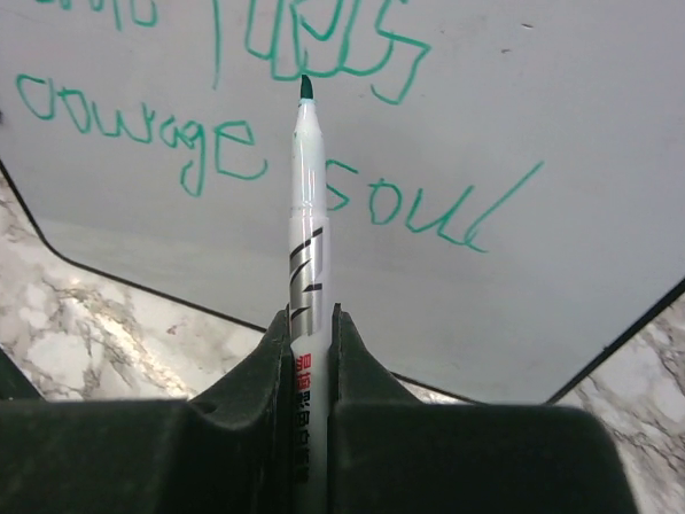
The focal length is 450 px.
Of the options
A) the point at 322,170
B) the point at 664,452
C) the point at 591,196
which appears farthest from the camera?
the point at 664,452

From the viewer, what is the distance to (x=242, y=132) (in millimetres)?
228

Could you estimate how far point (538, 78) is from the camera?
0.169 m

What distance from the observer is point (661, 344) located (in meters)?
0.353

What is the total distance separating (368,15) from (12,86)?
0.216m

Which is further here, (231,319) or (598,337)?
(231,319)

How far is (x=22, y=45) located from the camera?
0.229m

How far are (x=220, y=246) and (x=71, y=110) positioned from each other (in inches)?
4.52

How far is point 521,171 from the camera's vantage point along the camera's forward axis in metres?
0.199

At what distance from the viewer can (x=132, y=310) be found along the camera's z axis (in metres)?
0.373

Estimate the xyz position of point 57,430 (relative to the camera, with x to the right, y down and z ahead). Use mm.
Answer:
(-21, 13, 32)

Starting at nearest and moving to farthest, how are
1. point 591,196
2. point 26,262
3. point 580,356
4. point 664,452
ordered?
1. point 591,196
2. point 580,356
3. point 664,452
4. point 26,262

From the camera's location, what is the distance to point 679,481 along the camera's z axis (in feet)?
1.071

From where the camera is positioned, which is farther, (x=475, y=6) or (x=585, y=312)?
(x=585, y=312)

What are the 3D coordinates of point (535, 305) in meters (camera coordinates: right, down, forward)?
(0.110, 0.028, 0.257)

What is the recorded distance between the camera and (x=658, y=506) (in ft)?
1.058

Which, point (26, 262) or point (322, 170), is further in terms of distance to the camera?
point (26, 262)

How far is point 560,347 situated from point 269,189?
20.0 cm

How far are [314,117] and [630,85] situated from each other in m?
0.124

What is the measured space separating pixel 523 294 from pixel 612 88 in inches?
4.75

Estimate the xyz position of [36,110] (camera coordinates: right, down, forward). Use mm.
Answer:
(-181, -86, 262)

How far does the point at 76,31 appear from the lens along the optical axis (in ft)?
0.698

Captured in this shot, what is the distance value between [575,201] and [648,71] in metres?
0.059
